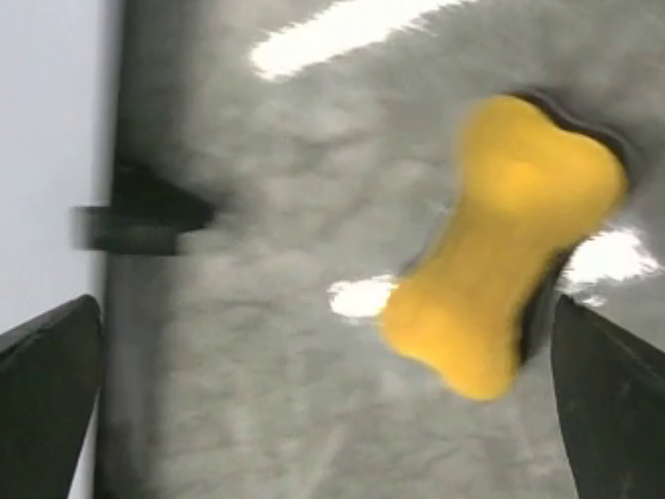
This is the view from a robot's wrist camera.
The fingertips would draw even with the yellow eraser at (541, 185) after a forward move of 3.3 cm.
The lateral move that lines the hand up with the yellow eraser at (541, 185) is 4.6 cm to the right.
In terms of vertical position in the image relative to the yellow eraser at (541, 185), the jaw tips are further down.
